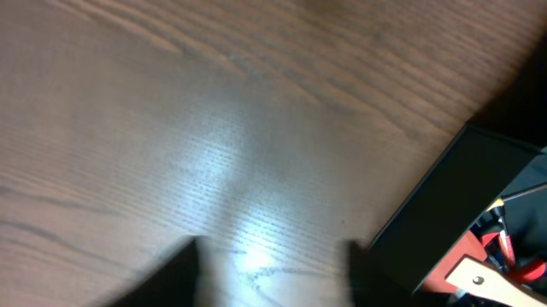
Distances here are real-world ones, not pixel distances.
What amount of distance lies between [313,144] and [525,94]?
20.2 cm

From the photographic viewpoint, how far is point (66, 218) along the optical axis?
0.986ft

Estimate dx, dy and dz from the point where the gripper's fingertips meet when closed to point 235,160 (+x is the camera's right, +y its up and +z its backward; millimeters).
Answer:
(-39, 27, -183)

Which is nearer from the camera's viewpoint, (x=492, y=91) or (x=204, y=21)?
(x=204, y=21)

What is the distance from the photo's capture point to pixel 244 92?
0.255m

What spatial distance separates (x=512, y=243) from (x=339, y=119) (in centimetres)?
24.7

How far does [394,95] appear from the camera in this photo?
0.843 feet

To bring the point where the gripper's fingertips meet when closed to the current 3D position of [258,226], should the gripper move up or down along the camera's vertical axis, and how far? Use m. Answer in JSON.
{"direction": "down", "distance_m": 0.046}

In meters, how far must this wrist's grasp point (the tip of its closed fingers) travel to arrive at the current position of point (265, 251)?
0.232

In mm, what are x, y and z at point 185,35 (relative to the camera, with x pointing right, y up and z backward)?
(-77, 103, -239)

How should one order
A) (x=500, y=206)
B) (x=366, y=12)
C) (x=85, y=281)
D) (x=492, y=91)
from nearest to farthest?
1. (x=366, y=12)
2. (x=492, y=91)
3. (x=500, y=206)
4. (x=85, y=281)

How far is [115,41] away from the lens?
9.45 inches

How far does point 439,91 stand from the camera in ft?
0.838

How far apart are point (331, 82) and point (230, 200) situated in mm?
156

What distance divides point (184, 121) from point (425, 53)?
0.750 feet

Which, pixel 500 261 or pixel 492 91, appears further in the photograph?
pixel 500 261

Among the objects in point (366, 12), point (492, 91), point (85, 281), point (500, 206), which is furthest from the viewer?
point (85, 281)

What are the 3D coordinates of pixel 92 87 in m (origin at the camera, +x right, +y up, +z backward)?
(-0.168, 0.061, -0.253)

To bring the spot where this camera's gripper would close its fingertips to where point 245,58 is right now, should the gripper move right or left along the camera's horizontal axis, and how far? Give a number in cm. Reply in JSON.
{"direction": "left", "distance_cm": 2.5}

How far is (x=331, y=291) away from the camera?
83 mm

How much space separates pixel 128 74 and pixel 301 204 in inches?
8.20

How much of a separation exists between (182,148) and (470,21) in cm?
28.4

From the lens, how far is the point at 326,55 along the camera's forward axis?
244 mm

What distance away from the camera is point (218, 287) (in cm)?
33.2

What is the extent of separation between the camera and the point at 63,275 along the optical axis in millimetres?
326

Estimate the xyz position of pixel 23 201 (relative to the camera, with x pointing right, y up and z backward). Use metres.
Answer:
(-0.269, -0.051, -0.293)

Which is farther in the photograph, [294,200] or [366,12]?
[294,200]
